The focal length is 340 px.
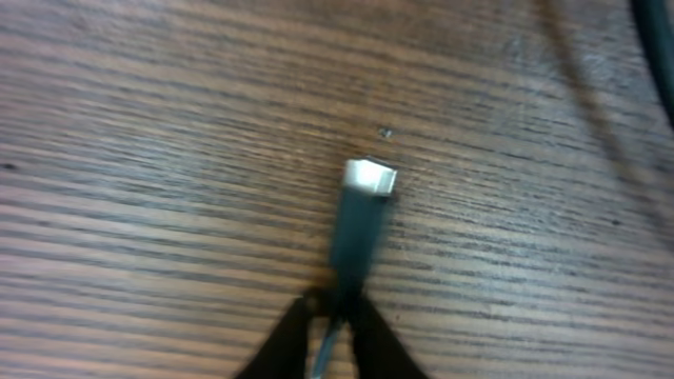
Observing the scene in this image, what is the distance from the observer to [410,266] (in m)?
0.09

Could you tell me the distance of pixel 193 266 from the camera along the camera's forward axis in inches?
3.62

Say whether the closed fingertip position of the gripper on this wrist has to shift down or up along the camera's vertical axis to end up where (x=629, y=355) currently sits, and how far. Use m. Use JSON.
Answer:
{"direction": "down", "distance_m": 0.019}

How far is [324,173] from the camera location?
78 millimetres

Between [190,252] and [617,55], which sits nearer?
[617,55]

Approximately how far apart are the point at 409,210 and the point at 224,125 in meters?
0.05

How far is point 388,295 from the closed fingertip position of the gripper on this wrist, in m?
0.02

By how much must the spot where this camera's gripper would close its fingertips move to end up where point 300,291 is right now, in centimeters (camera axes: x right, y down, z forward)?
(-0.9, -0.6, 0.1)

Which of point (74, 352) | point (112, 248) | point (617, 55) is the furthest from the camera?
point (74, 352)

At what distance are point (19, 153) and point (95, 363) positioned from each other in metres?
0.08

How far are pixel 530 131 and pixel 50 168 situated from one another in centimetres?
10.8

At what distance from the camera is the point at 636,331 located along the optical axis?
10.4 cm

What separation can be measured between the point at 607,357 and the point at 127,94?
15.6 centimetres

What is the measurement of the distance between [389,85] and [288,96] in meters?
0.02

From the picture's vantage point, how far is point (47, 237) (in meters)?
0.09

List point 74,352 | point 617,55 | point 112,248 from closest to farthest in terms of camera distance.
point 617,55 < point 112,248 < point 74,352

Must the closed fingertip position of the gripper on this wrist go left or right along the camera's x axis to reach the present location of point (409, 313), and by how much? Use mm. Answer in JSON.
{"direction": "right", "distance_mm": 22}

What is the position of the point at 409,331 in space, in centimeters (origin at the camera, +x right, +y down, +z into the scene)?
(2.3, 4.4, 10.4)

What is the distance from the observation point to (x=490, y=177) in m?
0.08

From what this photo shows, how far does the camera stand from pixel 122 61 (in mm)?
66

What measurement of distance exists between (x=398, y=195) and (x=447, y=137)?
0.02m

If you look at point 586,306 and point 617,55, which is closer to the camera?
point 617,55

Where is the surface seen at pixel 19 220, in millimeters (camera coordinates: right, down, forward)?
(-79, 8, 85)

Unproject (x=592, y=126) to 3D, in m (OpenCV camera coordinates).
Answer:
(0.055, -0.013, 0.072)

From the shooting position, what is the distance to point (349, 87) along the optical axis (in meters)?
0.07

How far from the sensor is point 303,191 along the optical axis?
0.08 metres
